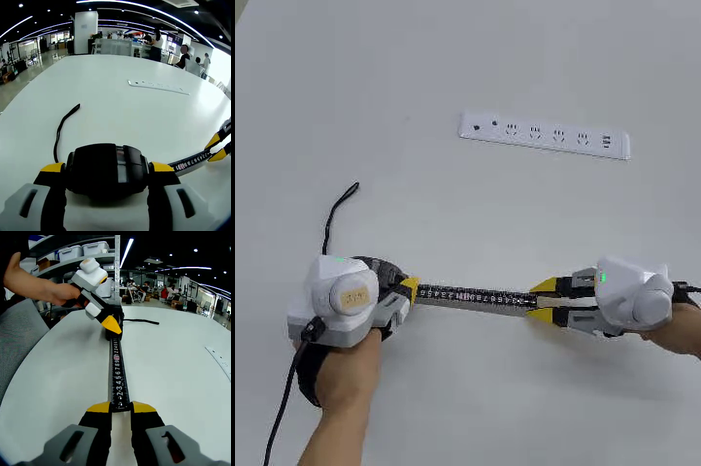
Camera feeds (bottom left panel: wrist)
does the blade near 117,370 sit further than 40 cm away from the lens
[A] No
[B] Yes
A
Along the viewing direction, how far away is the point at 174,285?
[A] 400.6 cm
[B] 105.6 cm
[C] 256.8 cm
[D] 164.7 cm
A
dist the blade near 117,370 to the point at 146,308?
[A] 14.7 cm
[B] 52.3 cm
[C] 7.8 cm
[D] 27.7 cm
B
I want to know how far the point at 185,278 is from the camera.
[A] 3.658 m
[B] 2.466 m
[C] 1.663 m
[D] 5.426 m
A
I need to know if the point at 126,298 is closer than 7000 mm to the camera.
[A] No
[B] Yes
B
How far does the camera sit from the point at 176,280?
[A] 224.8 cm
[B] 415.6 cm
B
